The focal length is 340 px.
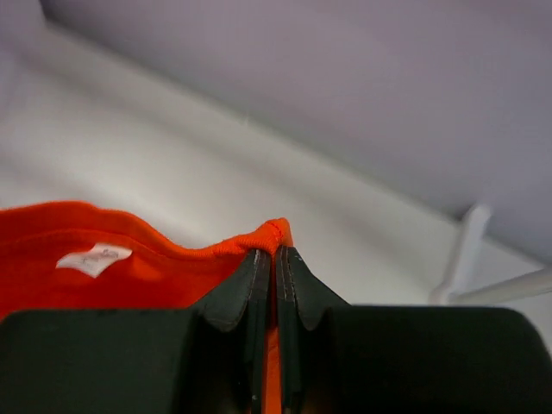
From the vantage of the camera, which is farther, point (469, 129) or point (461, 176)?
point (461, 176)

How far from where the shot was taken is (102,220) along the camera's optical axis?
185 millimetres

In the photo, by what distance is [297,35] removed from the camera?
1.433 feet

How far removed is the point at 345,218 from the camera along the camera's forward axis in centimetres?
52.1

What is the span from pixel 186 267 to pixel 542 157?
1.608 feet

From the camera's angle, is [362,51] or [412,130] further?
[412,130]

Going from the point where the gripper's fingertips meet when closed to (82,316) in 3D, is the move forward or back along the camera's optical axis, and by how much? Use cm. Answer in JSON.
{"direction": "back", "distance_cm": 11.5}

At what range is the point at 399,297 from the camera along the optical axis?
1.609 feet

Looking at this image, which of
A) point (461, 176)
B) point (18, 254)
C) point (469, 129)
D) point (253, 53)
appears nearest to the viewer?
point (18, 254)

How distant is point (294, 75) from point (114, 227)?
0.386 m

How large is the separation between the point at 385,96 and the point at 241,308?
0.449 metres

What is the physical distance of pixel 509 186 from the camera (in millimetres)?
507

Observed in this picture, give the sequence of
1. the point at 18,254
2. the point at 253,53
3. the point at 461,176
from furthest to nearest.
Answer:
the point at 461,176 > the point at 253,53 > the point at 18,254

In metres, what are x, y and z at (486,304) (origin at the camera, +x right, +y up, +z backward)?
(0.276, -0.127, -0.435)

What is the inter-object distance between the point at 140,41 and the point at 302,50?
0.961 feet

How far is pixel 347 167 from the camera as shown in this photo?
1.828 feet

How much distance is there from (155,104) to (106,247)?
39.4 cm

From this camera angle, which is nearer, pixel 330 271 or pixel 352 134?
pixel 330 271

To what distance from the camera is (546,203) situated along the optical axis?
1.661ft

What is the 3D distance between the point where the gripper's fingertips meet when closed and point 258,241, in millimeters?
24

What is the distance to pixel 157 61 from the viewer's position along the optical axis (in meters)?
0.565

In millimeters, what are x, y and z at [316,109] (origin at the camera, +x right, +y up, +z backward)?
(69, 150, -534)

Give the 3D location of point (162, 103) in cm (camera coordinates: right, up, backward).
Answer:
(-17.3, 15.9, -52.9)

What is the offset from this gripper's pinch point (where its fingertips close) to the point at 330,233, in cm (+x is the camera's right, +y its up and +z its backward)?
(8.6, -2.0, -35.7)

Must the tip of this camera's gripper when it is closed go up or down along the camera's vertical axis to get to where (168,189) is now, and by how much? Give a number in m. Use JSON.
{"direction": "up", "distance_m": 0.044}

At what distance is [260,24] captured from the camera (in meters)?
0.446
